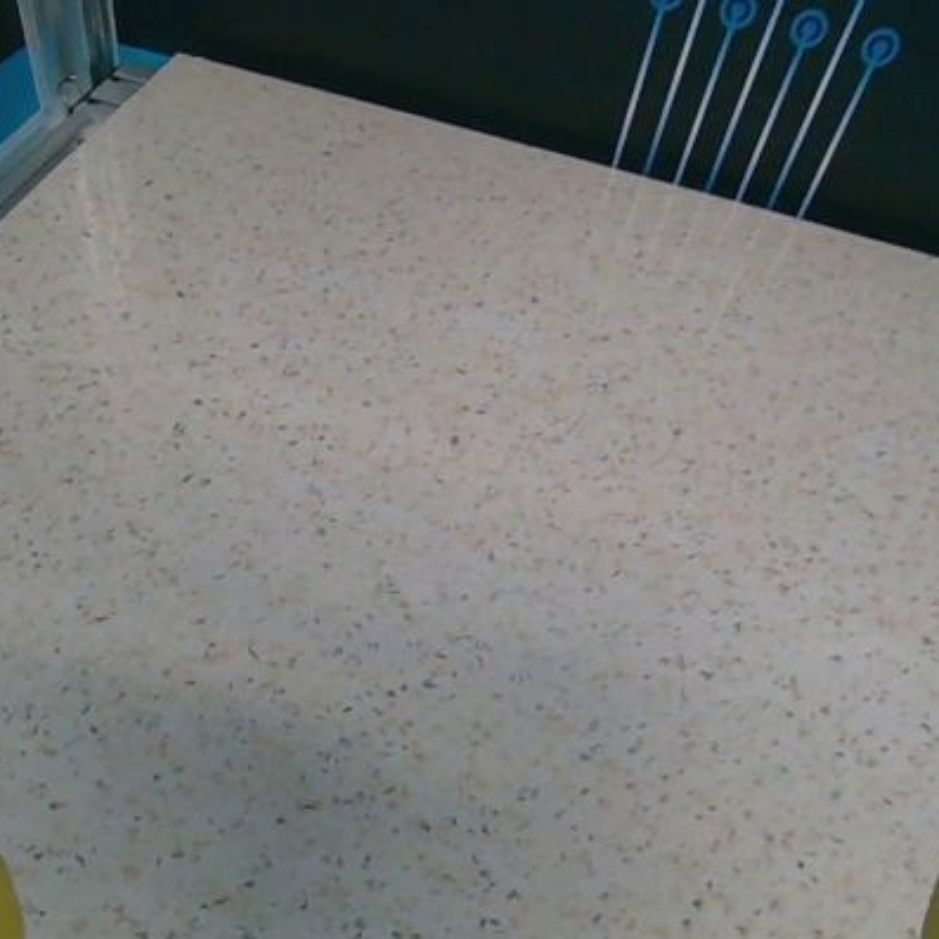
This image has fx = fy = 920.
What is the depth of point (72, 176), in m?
0.433
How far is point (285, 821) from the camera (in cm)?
25.7
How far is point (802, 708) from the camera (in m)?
0.307
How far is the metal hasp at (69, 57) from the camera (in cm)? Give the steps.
Physical size ~ 4.7 cm
Endpoints: (31, 57), (117, 57)
Size in the image = 117 - 31 = 86 px
Distance from the camera = focal length * physical size / size in the image = 920 * 4.7 / 86 = 50.3 cm
